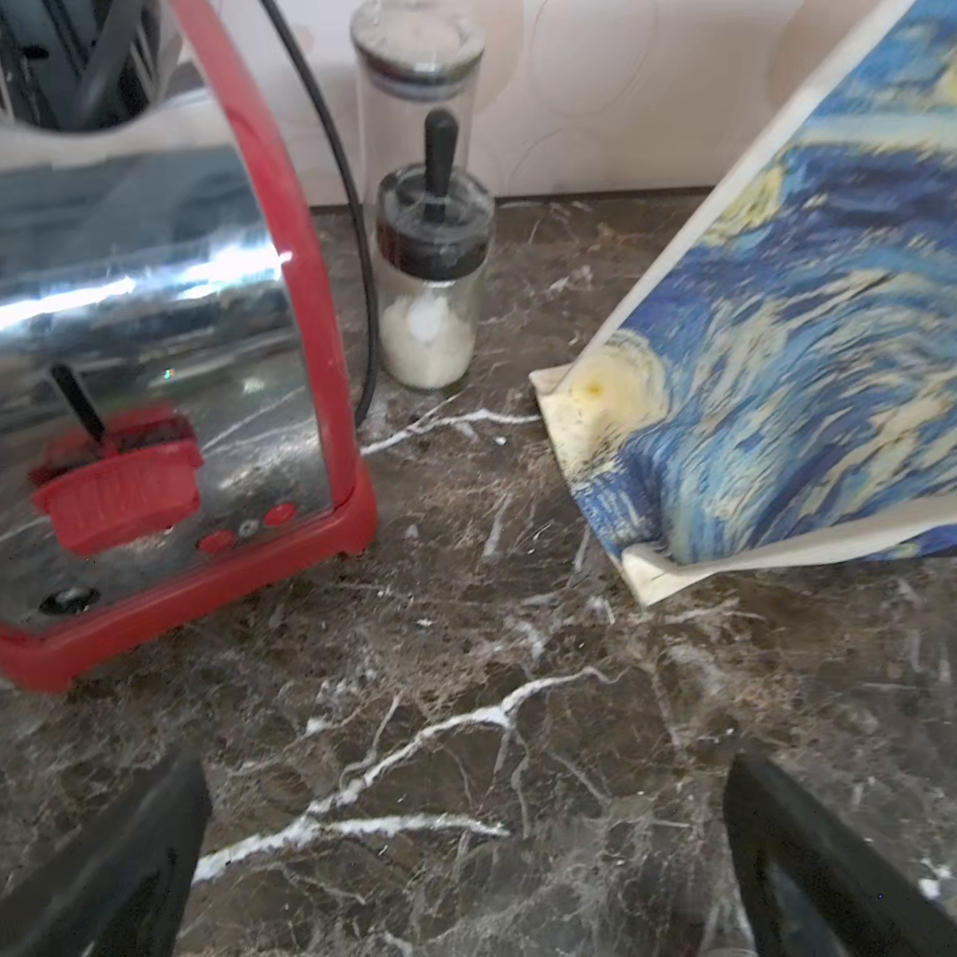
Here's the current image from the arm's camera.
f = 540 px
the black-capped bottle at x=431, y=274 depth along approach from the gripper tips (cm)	23
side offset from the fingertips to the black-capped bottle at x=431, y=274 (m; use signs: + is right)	-0.02
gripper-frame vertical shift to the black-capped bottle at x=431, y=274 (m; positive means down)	-0.05
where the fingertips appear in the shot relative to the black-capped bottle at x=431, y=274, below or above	below
